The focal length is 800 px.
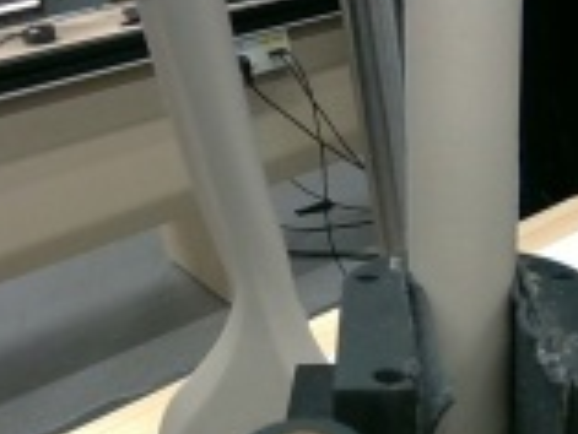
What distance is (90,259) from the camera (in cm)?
261.3

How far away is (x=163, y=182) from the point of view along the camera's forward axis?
5.899ft

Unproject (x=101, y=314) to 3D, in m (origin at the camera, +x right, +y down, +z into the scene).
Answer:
(-0.498, 0.267, 2.232)

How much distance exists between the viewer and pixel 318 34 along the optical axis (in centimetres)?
182.6

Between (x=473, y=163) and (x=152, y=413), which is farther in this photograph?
(x=152, y=413)

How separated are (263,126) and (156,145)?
24.5 centimetres

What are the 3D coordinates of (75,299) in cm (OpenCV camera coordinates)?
(-59.3, 23.8, 234.8)

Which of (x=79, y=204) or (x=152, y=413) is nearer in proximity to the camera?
(x=152, y=413)

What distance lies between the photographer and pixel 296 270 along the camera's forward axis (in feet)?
7.225

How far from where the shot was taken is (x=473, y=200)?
0.305 feet

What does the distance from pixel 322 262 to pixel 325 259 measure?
17 millimetres

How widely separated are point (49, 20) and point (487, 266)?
2.051m

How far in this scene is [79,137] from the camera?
5.554ft

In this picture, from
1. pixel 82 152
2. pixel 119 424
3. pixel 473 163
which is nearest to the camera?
pixel 473 163

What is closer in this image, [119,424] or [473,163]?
[473,163]

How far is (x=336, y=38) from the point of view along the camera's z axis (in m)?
1.858

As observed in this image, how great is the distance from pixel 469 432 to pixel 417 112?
40 millimetres

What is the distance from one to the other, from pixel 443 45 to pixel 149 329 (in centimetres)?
206.5

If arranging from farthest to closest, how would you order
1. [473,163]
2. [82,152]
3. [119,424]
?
[82,152], [119,424], [473,163]

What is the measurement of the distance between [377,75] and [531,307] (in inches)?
5.57

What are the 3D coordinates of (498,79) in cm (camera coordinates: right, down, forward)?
(2.4, -1.6, 9.1)

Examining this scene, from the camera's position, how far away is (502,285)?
9.6 cm

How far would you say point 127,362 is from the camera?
6.431 ft
